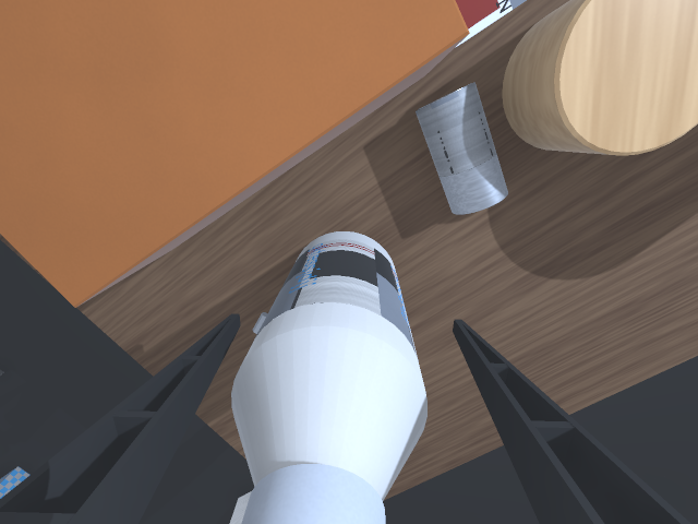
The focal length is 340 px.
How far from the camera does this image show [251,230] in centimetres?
18.2

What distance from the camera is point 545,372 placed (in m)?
0.207

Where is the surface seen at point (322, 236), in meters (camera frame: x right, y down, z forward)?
(-0.014, -0.014, 0.180)

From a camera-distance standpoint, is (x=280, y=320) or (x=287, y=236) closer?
(x=280, y=320)

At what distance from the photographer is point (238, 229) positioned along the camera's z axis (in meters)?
0.182

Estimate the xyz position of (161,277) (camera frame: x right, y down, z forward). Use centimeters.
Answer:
(-10.8, 0.9, 19.4)

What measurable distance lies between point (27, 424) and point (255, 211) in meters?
1.850

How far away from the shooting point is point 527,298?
19.0cm

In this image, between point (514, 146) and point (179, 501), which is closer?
point (514, 146)

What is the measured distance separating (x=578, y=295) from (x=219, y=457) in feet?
5.184

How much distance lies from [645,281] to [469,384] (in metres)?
0.113

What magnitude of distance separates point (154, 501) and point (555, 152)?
78.44 inches

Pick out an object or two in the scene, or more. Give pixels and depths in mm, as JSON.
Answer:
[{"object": "cylinder", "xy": [605, 76], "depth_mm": 110}, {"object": "battery", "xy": [464, 151], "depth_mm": 139}, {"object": "bottle", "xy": [331, 389], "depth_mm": 80}]

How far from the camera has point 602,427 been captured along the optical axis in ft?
4.124

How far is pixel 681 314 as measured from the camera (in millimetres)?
190

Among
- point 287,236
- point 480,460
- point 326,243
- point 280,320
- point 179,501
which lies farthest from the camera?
point 179,501

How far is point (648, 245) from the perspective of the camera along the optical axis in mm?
177

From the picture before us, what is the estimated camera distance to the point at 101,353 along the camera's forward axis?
1.221m
